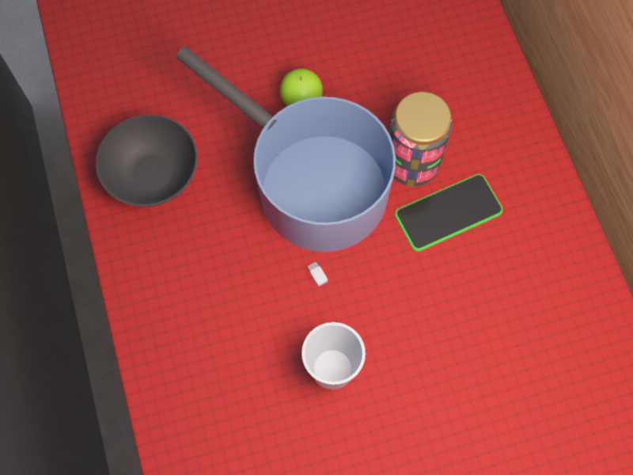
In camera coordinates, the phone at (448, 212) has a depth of one hundred thirty-four centimetres.
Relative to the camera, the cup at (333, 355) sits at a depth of one hundred twenty-six centimetres.
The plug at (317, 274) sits one hundred thirty centimetres from the camera.
